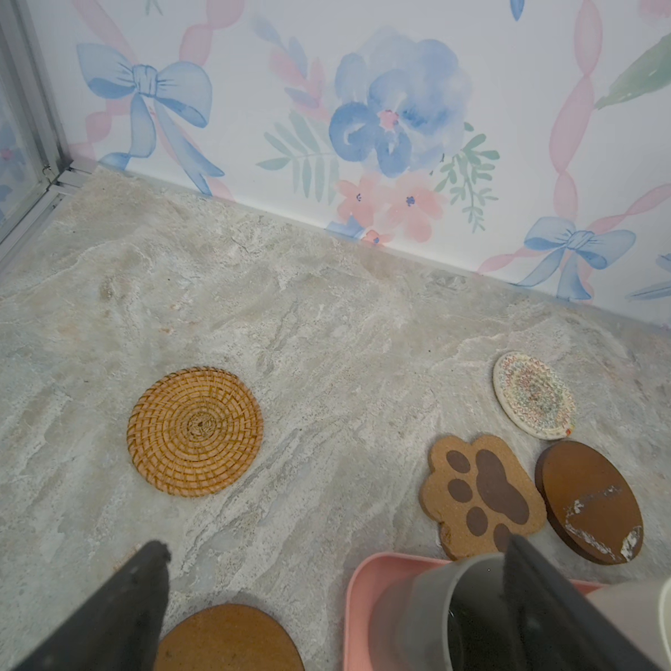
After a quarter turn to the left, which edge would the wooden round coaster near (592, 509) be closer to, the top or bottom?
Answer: top
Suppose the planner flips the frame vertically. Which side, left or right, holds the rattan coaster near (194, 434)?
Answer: left
